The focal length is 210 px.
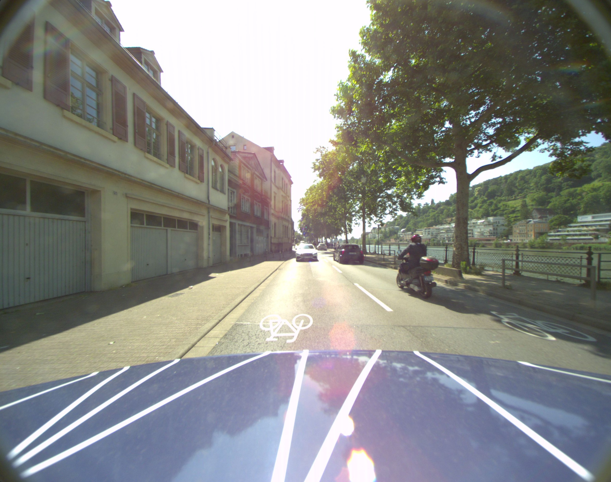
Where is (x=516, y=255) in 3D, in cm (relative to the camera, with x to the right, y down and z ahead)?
(913, 52, 931)

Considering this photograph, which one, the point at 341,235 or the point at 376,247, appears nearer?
the point at 376,247

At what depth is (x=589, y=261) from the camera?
6.82 m

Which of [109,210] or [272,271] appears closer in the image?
[109,210]

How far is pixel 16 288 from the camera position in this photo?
16.5ft

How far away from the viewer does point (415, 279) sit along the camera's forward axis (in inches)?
245

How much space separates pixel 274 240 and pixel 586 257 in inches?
1125

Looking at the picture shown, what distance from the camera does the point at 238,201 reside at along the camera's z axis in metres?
20.1

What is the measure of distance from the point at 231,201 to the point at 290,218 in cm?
2369

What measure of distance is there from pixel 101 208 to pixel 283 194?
3062 centimetres

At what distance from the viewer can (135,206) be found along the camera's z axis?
25.9 ft

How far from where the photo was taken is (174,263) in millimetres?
10610

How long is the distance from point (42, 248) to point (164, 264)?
14.5 feet

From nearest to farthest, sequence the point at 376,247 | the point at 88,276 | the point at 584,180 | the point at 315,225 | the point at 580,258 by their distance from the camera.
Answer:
the point at 88,276
the point at 580,258
the point at 584,180
the point at 376,247
the point at 315,225

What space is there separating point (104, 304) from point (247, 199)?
701 inches

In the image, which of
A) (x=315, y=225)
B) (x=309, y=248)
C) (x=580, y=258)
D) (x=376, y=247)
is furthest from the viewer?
(x=315, y=225)

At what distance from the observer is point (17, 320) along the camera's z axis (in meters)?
4.65

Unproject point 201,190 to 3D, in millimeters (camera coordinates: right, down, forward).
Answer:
(-6180, -3077, 12606)

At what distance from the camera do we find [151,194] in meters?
8.68

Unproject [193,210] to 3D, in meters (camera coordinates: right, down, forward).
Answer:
(-6.18, -1.78, 11.76)

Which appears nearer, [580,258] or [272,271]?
[580,258]

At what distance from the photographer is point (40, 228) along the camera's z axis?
547 cm

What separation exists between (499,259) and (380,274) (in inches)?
216
